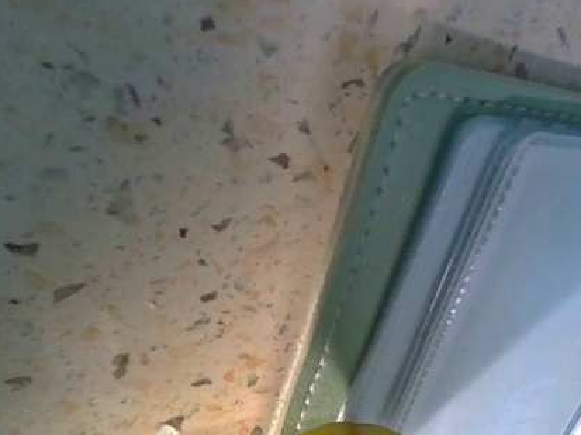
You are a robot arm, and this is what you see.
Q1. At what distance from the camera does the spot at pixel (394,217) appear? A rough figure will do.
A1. approximately 7 cm

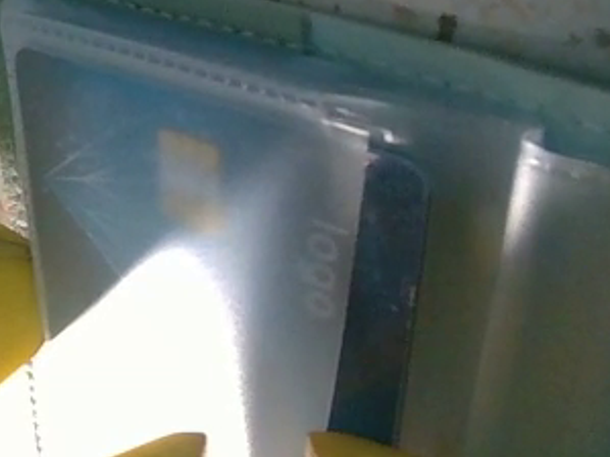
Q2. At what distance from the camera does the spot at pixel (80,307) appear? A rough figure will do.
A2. approximately 11 cm

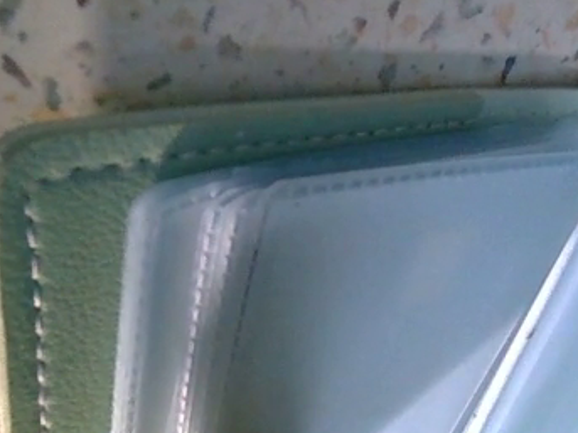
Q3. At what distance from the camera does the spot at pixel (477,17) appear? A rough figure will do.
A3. approximately 8 cm

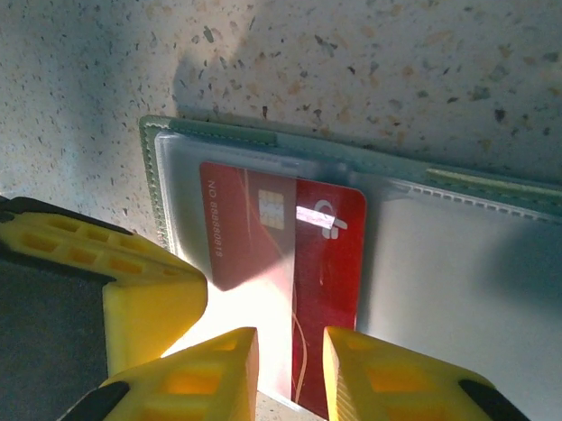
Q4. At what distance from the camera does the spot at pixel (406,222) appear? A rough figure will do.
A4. approximately 8 cm

